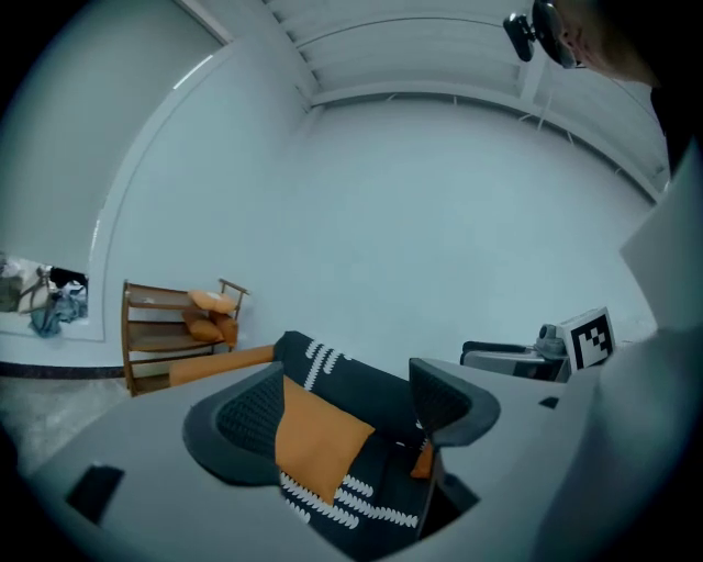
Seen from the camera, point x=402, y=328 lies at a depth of 0.775 metres.
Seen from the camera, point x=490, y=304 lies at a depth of 0.642 metres.
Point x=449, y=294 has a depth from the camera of 0.721 metres.
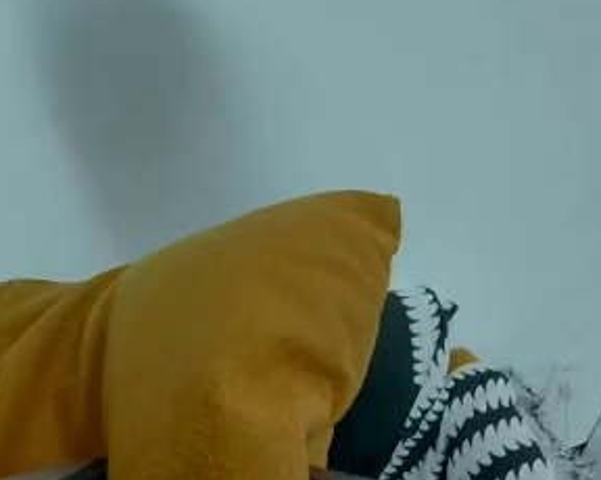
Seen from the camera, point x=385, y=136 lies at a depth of 0.416 metres.
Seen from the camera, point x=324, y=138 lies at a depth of 0.408 metres.
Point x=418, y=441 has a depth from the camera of 0.400 metres.
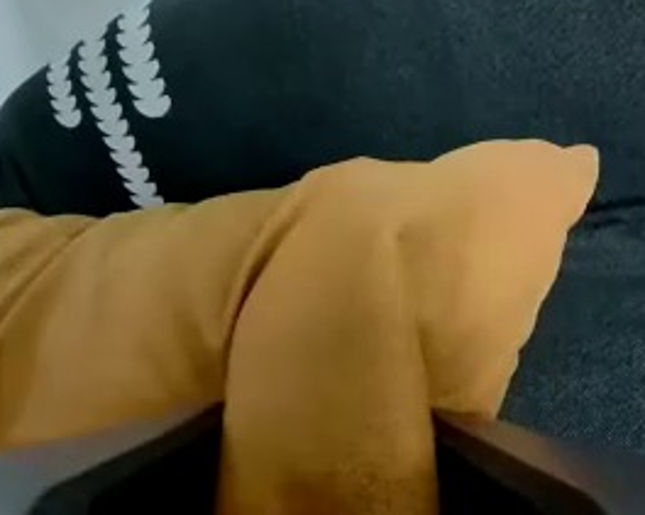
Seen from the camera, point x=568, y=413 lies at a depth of 0.187 metres.
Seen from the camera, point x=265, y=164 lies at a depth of 0.328 metres.
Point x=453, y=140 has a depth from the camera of 0.273 metres.
